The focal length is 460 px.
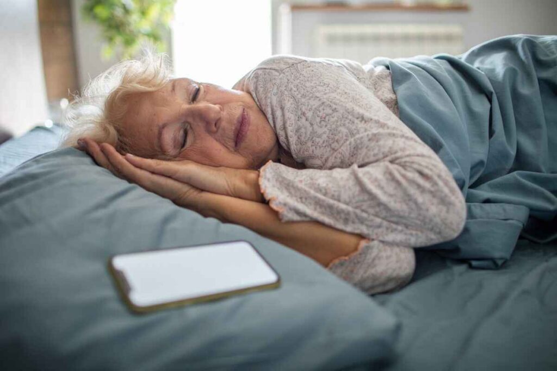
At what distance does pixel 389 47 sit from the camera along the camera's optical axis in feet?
11.6

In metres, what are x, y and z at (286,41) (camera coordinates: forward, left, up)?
(3.64, -0.06, 1.15)

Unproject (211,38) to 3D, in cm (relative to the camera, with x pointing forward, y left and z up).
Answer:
(395, 57, 127)

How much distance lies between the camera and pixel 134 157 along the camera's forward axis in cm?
100

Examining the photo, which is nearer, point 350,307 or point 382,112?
point 350,307

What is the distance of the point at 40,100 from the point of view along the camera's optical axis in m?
2.01

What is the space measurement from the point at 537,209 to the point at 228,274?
2.47 feet

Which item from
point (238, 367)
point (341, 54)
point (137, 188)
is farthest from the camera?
point (341, 54)

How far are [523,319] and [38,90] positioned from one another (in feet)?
6.47

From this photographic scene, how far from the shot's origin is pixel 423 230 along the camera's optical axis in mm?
792

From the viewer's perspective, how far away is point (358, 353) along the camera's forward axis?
0.53 metres

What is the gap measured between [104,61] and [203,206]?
139 inches

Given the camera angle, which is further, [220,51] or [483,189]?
[220,51]

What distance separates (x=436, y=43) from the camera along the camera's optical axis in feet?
11.7

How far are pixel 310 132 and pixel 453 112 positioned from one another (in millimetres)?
369

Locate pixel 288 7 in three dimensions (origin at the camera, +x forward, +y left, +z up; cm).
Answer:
(354, -8, 137)

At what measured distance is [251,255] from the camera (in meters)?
0.67

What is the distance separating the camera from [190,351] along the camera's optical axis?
1.67 ft

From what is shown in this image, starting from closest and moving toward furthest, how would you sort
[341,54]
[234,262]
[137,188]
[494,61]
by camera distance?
[234,262]
[137,188]
[494,61]
[341,54]

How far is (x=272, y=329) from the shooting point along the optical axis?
54cm

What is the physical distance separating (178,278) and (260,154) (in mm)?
551

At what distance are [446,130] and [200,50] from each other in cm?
330
